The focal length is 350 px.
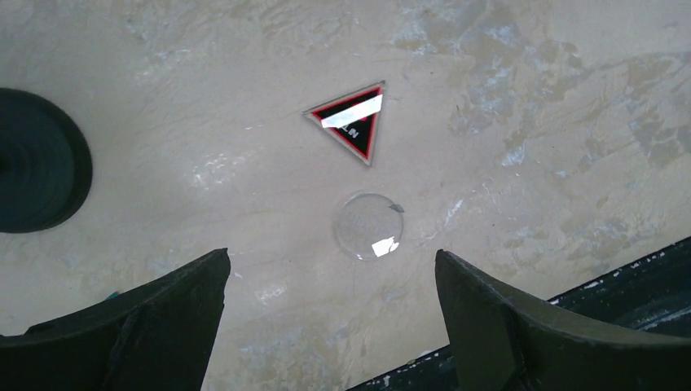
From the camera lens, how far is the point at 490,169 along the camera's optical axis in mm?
302

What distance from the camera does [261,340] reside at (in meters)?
0.310

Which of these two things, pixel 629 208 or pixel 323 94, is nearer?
pixel 323 94

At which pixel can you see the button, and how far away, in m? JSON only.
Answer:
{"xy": [368, 226], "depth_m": 0.299}

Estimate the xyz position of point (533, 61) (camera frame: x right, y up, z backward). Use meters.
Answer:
(0.152, 0.115, -0.290)

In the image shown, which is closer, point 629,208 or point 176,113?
point 176,113

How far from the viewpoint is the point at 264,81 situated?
27.6 centimetres

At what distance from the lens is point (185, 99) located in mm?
273

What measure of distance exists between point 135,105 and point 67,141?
55 mm

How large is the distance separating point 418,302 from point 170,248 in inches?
8.65

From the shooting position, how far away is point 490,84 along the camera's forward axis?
290 millimetres

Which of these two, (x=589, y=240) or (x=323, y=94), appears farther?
(x=589, y=240)

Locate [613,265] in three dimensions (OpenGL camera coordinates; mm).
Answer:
(248, -63, -326)

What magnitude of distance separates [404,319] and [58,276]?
11.69 inches

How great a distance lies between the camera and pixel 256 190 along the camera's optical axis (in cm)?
28.9

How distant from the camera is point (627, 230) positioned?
1.055ft

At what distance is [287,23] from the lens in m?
0.270

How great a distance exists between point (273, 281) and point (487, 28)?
0.908 feet
